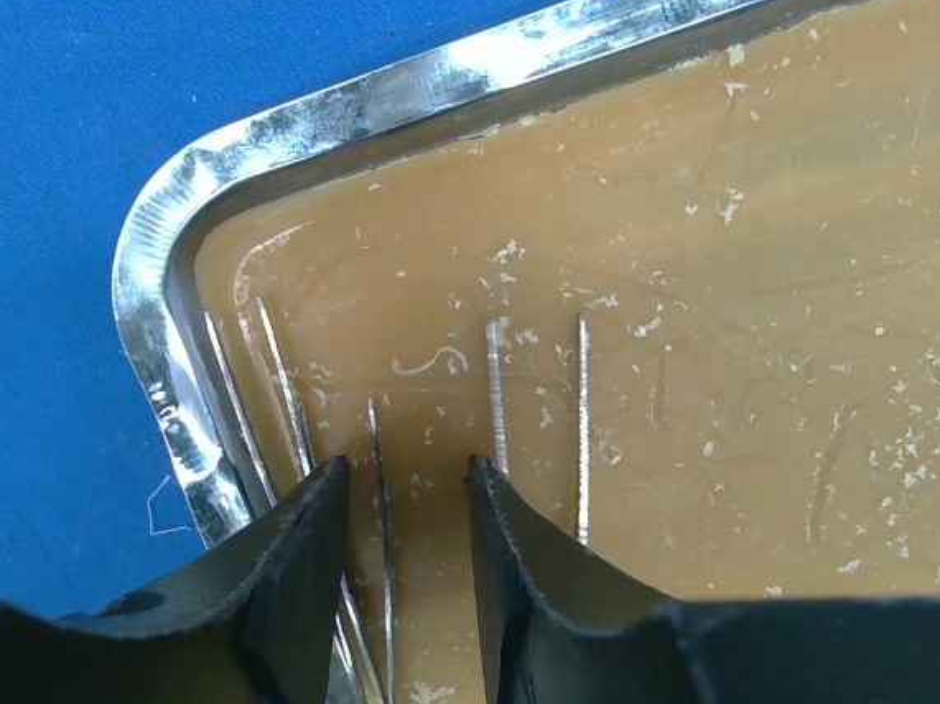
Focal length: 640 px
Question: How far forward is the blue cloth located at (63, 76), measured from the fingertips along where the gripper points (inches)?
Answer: 2.4 in

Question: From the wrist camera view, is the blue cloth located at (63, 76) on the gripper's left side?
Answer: yes

